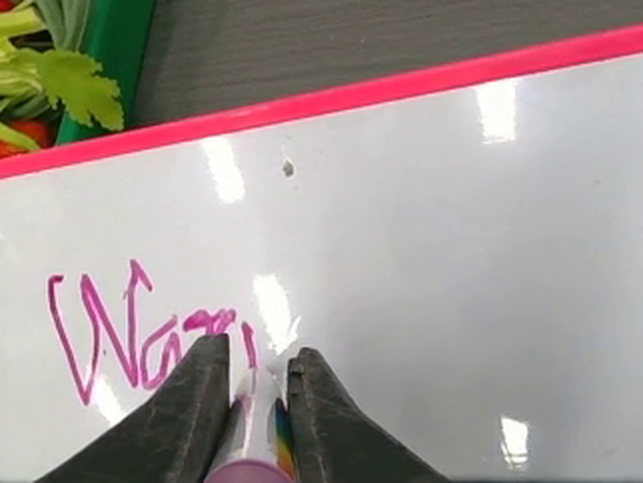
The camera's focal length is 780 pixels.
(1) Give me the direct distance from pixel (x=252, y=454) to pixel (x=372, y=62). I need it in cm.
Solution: 37.5 cm
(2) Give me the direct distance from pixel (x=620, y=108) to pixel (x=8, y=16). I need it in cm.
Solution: 40.0 cm
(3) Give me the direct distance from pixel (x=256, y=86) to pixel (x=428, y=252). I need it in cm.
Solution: 31.2 cm
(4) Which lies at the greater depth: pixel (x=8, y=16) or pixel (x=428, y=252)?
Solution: Pixel (x=8, y=16)
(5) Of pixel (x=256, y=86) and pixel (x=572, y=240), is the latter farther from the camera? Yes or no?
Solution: No
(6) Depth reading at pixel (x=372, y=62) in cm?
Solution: 44.7 cm
